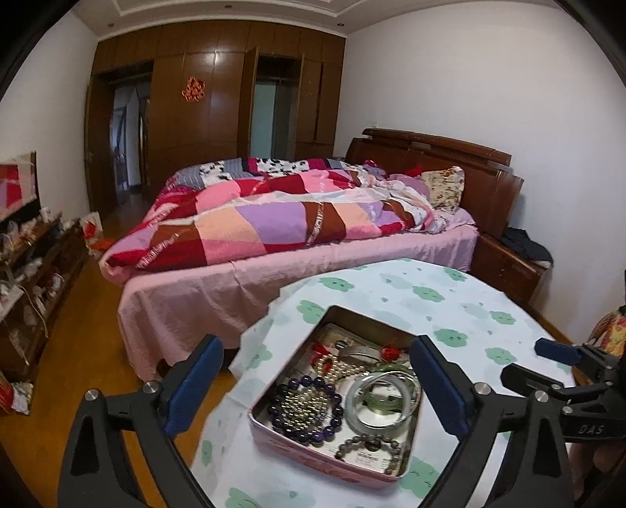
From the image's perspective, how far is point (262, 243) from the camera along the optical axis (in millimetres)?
789

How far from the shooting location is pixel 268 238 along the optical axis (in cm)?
79.9

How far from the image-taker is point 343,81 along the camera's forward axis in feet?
8.78

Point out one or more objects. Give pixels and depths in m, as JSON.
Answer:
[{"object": "jewelry tin", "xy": [313, 441], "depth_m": 0.186}]

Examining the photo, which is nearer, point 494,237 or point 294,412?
point 294,412

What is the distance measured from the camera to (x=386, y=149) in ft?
6.93

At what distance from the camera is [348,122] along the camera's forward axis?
2812 mm

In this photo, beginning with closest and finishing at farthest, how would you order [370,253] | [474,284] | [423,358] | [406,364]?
[423,358], [406,364], [474,284], [370,253]

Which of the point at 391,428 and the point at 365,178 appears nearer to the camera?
the point at 391,428

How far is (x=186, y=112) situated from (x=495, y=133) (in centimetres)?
314.6

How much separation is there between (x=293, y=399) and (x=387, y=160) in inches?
91.55

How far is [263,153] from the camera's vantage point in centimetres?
348.8

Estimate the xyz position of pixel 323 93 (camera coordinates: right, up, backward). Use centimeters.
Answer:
(11.2, 243.3, -268.9)

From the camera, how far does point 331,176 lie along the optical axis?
127.1 cm

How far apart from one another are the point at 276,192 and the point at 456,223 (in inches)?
44.05

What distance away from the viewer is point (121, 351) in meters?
0.84

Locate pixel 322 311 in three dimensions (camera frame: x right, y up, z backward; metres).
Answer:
(0.010, -0.065, -0.369)

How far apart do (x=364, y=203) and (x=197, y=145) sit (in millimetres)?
2416
